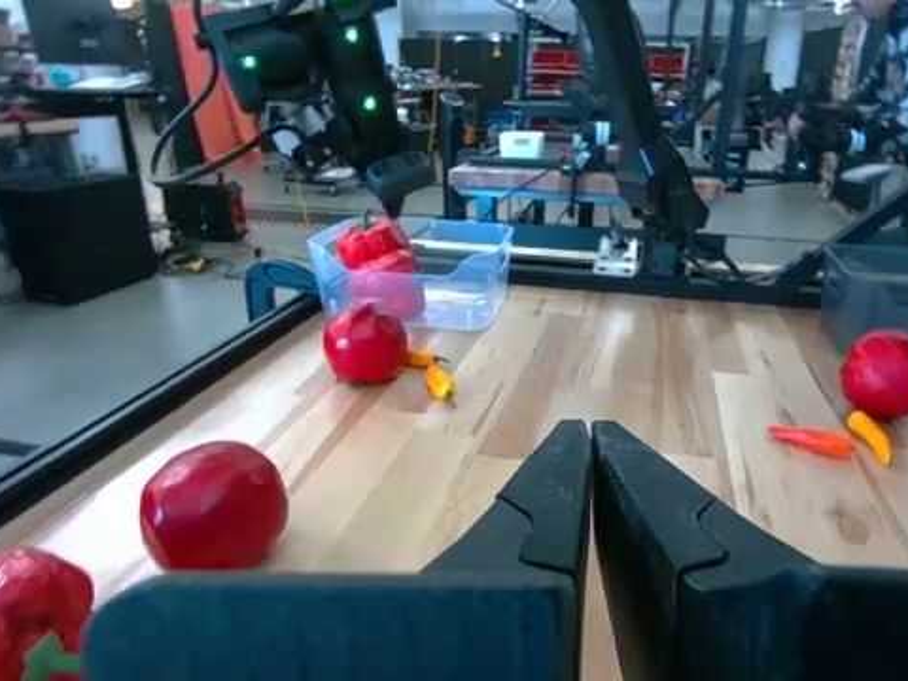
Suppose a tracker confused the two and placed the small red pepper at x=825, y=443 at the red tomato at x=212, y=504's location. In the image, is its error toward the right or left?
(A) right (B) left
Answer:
B
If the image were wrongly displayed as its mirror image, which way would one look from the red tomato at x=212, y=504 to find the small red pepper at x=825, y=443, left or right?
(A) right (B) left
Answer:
B
